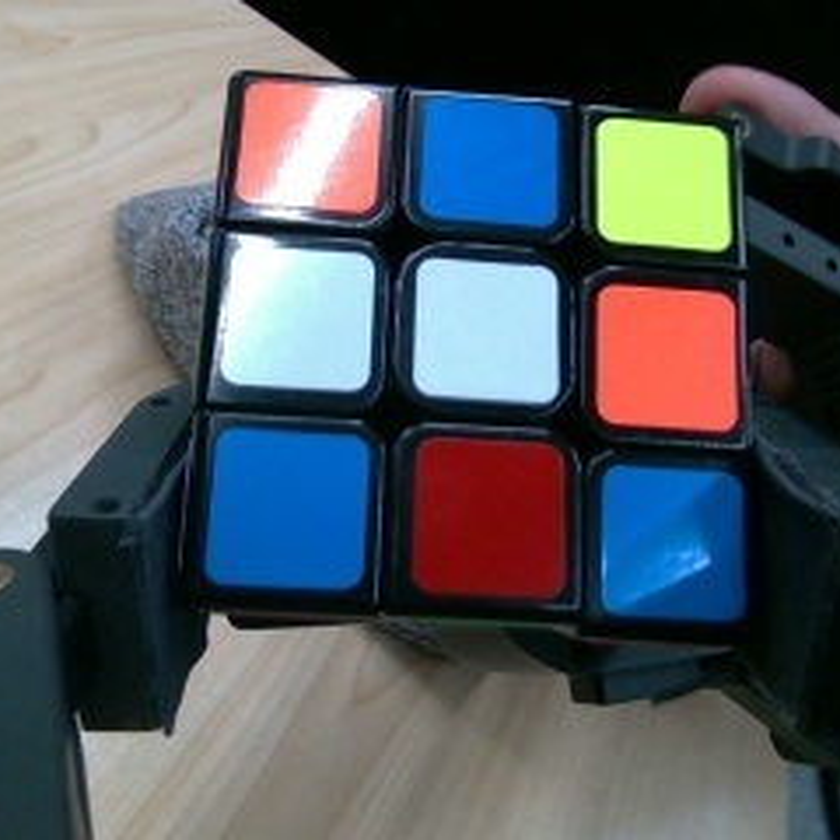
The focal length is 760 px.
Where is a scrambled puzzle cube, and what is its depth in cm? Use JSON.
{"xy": [470, 446], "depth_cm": 8.5}
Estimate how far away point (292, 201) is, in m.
0.09
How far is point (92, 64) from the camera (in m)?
0.36
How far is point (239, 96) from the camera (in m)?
0.09
